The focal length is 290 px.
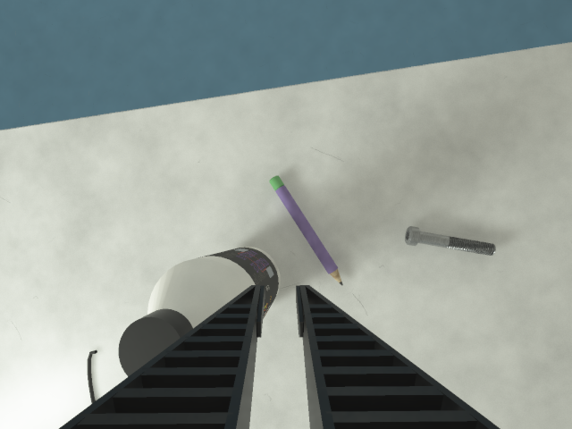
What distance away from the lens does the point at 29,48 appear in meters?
1.266

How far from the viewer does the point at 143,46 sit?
1.209 m

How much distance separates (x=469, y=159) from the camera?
0.287 m

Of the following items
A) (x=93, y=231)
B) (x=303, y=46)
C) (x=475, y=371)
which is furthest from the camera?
(x=303, y=46)

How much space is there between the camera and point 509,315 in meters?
0.276

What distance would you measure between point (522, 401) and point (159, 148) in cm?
44.3

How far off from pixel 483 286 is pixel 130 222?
0.371m

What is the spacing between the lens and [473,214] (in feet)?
0.931

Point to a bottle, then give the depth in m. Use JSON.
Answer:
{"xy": [195, 299], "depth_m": 0.153}

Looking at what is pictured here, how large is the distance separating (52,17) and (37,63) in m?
0.210

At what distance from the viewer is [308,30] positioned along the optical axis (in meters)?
1.137

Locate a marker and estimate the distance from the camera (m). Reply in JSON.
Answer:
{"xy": [306, 228], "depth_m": 0.289}

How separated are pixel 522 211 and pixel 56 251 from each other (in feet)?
1.623

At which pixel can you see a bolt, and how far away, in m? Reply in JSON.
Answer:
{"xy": [448, 241], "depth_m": 0.271}

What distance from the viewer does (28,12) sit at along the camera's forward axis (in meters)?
1.275

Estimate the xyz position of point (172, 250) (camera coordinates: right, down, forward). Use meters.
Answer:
(-0.124, 0.039, 0.314)

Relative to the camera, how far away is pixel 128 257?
1.048 feet

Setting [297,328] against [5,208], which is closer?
[297,328]

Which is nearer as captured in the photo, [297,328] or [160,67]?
[297,328]

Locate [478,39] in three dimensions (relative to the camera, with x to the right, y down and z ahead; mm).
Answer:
(713, -647, 1068)
